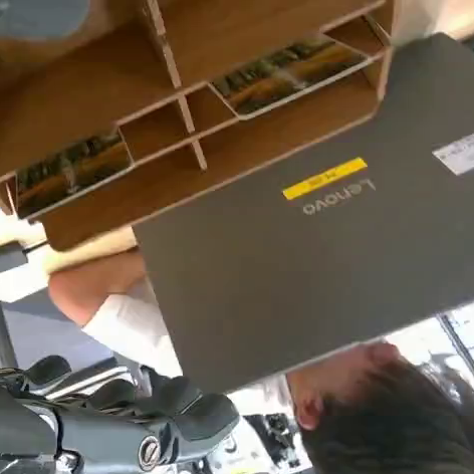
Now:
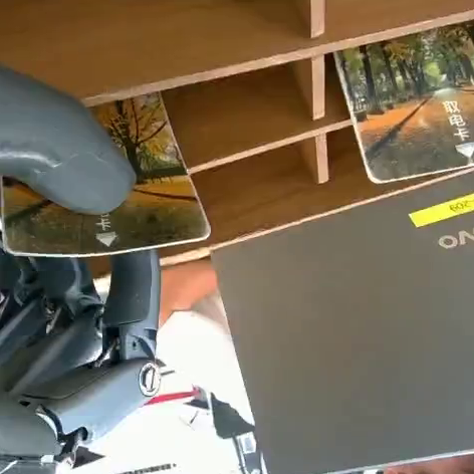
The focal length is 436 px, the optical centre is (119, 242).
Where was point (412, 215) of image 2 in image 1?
[284, 191]
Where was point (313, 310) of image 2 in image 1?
[218, 271]
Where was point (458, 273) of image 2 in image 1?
[316, 231]
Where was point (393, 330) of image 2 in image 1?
[275, 278]
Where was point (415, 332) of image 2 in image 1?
[290, 277]
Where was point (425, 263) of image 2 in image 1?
[294, 226]
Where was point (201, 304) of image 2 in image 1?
[134, 288]
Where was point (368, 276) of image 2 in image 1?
[255, 240]
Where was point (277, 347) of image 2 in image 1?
[193, 303]
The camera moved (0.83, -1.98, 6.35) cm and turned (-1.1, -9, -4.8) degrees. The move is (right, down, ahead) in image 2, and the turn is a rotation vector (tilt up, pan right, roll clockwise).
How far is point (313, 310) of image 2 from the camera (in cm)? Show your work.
Same point in image 1: (218, 271)
Lens distortion: small
Without the rotation = (218, 271) rotated by (1.1, 9, 4.8) degrees = (290, 275)
Disparity in y = 275 - 310 = -35 px
Pixels from centre = 275 - 242 = 33 px
Depth = (focal length × move down - pixels from centre × move ahead) / disparity = (436 × (-1.98) - 33 × 6.35) / (-35) = (-863.28 - 209.55) / (-35) = -1072.83 / (-35) = 30.7 cm
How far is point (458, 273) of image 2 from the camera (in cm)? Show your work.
Same point in image 1: (316, 231)
Lens distortion: too large to triangulate
Depth ≈ 27.0 cm
